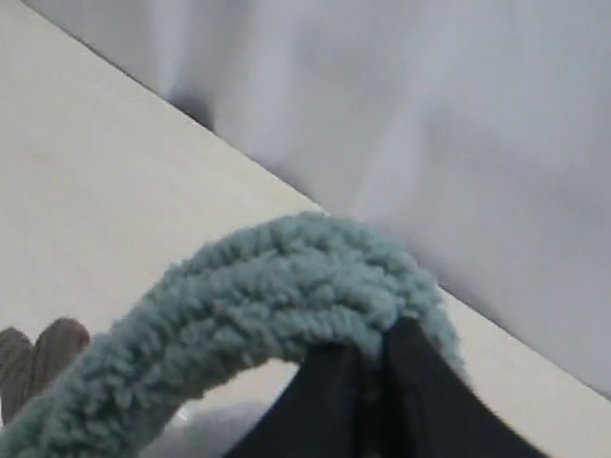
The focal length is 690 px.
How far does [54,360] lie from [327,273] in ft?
0.43

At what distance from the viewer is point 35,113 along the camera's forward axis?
1.650ft

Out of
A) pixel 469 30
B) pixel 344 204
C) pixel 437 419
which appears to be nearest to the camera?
pixel 437 419

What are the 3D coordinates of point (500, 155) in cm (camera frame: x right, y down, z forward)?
(12.3, -4.6, 43.0)

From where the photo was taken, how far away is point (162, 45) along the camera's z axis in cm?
54.2

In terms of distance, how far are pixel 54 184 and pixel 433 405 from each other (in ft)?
1.36

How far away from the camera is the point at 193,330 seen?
0.12 metres

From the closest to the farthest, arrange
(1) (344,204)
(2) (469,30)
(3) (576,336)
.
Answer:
1. (2) (469,30)
2. (3) (576,336)
3. (1) (344,204)

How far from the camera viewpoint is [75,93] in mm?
532

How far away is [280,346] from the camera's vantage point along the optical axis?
11.2cm

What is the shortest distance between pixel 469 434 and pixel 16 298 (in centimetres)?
35.5

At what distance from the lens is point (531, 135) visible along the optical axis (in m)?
0.41

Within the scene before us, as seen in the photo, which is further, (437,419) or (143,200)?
(143,200)

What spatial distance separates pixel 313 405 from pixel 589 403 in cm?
42.4

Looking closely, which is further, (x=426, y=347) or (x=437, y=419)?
(x=426, y=347)

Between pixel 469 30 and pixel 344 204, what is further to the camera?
pixel 344 204

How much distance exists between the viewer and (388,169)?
0.48 metres

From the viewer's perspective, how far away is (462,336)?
1.530 ft

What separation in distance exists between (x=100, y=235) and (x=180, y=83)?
166mm

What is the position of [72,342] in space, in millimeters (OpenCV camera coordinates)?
(-71, 34, 217)

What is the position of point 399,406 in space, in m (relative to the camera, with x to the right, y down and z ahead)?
(0.012, 0.023, 0.090)

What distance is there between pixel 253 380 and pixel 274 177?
0.612ft

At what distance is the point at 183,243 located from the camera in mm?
452
